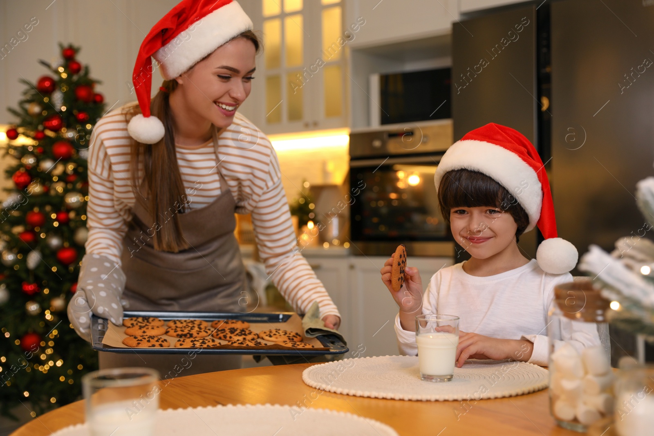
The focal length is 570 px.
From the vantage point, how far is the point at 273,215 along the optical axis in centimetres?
167

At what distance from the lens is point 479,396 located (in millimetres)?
783

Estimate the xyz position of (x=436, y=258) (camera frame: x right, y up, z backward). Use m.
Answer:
(0.59, -0.22, -3.07)

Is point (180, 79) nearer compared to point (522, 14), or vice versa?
point (180, 79)

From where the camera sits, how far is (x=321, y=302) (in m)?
1.46

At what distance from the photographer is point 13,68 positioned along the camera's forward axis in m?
3.71

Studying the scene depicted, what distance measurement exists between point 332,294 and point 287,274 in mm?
1912

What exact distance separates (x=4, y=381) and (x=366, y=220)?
81.2 inches

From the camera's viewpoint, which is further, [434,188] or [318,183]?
[318,183]

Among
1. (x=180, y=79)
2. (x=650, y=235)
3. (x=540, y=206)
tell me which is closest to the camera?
(x=540, y=206)

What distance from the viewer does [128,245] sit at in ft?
5.52

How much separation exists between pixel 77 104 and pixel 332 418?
2728 millimetres

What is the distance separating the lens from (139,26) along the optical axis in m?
4.00

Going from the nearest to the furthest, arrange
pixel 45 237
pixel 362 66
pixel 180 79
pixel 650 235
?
pixel 180 79, pixel 650 235, pixel 45 237, pixel 362 66

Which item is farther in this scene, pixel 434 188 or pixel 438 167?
pixel 434 188

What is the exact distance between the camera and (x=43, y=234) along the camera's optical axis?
284 centimetres

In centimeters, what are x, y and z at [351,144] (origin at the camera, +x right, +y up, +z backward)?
(15, 44, -341)

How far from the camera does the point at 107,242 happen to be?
1.60 metres

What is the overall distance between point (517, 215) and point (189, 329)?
79 cm

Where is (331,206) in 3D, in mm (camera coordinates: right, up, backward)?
(31, 82, -4066)

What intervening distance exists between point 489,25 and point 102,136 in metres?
1.96

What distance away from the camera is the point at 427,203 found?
10.2 ft

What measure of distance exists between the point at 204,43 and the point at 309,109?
7.71 ft
